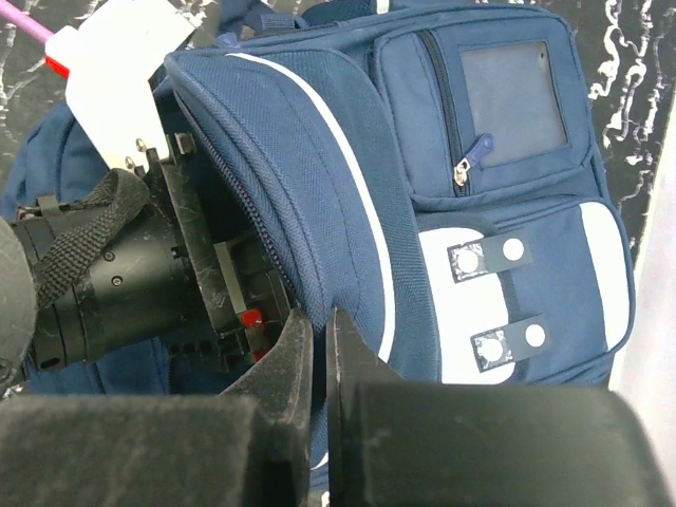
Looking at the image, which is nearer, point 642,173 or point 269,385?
point 269,385

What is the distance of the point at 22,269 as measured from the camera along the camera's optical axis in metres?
0.089

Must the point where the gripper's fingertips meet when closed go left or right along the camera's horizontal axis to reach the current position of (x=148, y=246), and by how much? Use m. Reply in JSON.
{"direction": "left", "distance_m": 0.063}

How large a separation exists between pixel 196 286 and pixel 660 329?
54.8 cm

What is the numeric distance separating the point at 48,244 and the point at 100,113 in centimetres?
6.3

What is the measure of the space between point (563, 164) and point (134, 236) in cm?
29.3

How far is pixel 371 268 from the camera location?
0.154 m

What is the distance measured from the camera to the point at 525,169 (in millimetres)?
315

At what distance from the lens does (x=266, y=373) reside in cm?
8.9

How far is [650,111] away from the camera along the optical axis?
545 millimetres

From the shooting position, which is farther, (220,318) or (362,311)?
(220,318)

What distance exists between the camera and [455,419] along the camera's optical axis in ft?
0.108

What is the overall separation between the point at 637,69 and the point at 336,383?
2.059 ft

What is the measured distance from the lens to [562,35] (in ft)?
1.096

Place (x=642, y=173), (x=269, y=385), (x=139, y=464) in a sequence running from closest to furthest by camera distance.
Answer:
(x=139, y=464)
(x=269, y=385)
(x=642, y=173)

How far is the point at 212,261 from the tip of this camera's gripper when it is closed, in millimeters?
48

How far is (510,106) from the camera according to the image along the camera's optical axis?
0.313 m

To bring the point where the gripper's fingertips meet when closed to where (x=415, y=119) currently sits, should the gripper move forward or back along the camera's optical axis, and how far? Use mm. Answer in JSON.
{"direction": "forward", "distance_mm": 129}

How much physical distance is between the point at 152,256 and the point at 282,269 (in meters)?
0.055

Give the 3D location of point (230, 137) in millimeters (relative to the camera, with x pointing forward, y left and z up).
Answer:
(140, 33, 35)

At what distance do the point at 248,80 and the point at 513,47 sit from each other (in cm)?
23.9

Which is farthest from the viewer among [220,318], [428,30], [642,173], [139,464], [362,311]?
[642,173]

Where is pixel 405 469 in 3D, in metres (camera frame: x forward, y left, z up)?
(0.031, -0.005, -0.015)

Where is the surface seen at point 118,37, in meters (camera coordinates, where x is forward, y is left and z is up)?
(0.178, 0.086, 0.085)

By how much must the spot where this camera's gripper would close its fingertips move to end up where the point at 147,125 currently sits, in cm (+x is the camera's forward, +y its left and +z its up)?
(2.2, 6.7, 6.9)

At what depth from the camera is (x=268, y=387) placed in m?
0.082

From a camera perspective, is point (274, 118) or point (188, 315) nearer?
point (274, 118)
